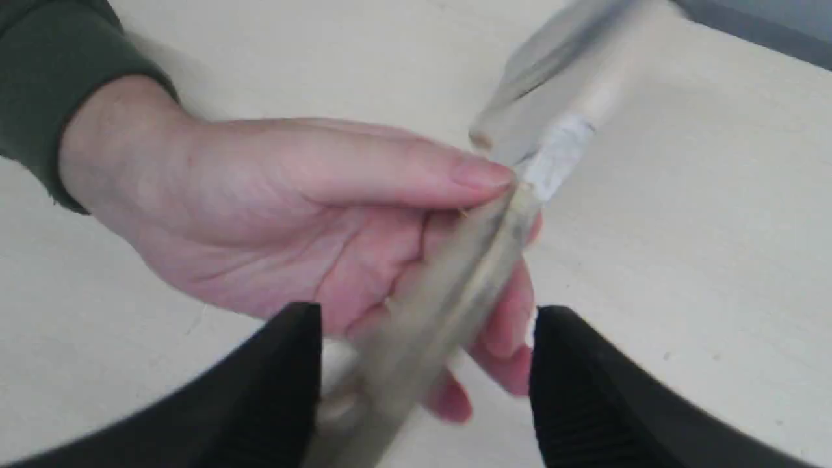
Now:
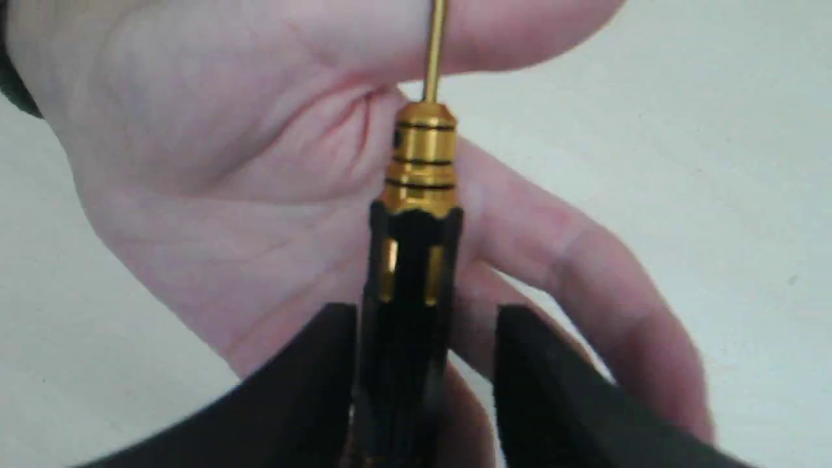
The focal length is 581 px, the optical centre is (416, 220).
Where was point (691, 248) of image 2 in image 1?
hidden
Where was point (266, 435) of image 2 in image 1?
on the gripper
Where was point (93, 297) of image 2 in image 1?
[48, 415]
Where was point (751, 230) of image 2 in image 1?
[617, 318]
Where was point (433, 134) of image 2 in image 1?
moved
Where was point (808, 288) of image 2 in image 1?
[668, 366]
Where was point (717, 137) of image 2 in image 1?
[583, 239]
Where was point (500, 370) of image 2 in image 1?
on the gripper
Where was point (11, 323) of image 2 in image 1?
out of view
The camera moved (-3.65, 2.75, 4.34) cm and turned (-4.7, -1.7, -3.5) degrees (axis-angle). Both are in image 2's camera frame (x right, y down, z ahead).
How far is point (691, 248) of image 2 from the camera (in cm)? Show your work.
In image 1: hidden, so can't triangulate
Estimated depth ≈ 25.0 cm
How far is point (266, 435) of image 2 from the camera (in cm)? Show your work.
In image 1: it moves with the camera, so can't triangulate
Estimated depth ≈ 6.8 cm
